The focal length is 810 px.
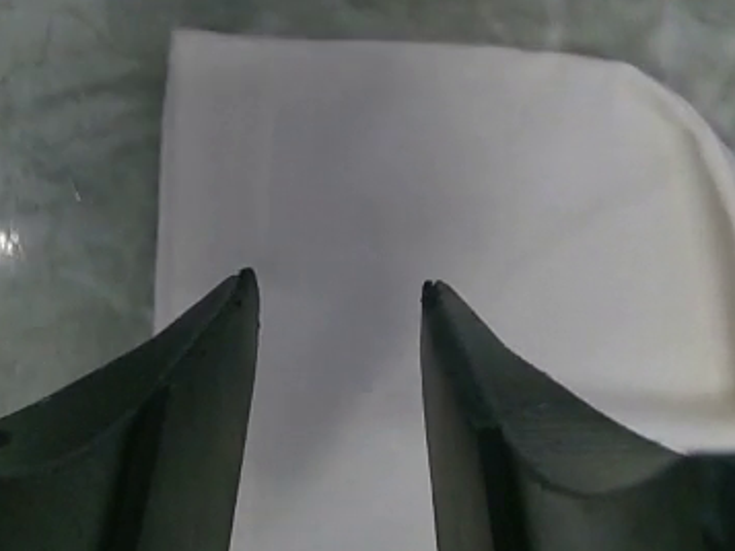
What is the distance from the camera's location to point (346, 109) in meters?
0.179

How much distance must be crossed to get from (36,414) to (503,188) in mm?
137

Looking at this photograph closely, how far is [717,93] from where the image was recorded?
0.206 meters

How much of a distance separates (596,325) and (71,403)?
166mm

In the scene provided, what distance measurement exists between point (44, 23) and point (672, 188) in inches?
6.26

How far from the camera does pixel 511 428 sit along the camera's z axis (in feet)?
0.270

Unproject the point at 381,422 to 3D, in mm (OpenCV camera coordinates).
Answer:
(4, 38, 217)

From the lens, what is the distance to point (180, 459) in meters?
0.091

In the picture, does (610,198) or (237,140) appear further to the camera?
(610,198)

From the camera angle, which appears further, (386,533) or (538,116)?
(386,533)

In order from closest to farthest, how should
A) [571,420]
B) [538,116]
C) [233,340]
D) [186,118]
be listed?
[571,420], [233,340], [186,118], [538,116]

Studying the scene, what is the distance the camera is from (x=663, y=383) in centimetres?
24.0

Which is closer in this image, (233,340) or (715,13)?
(233,340)

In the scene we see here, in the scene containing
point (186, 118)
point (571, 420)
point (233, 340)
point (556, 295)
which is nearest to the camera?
point (571, 420)

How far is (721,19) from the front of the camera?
19.8 cm

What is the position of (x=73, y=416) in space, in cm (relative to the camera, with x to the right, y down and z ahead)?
(-3.0, 1.4, 8.4)

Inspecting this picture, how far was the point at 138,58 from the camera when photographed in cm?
16.1

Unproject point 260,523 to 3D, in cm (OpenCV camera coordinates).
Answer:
(-2.8, 6.5, 21.8)

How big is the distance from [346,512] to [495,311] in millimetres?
69

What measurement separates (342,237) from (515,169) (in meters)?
0.046

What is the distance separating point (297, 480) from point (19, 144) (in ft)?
0.360

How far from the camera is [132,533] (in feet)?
0.247

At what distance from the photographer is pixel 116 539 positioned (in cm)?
7.1
